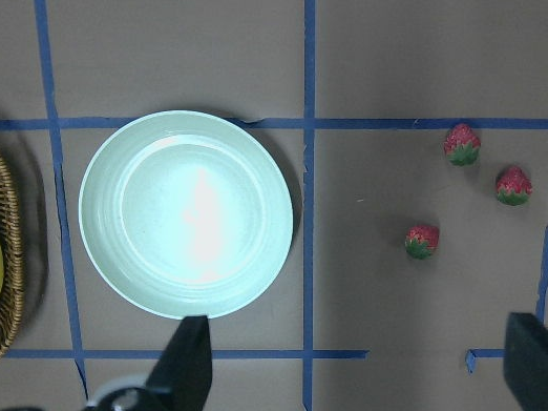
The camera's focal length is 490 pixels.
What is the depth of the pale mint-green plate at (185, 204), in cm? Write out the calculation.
Physical size ≈ 19.4 cm
Edge pixels: (79, 214), (291, 214)
Apparent size = 291 − 79 = 212 px
Depth = focal length × physical size ÷ apparent size = 490 × 19.4 ÷ 212 = 44.8 cm
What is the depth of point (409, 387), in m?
0.517
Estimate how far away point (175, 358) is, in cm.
11.7
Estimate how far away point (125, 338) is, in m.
0.501
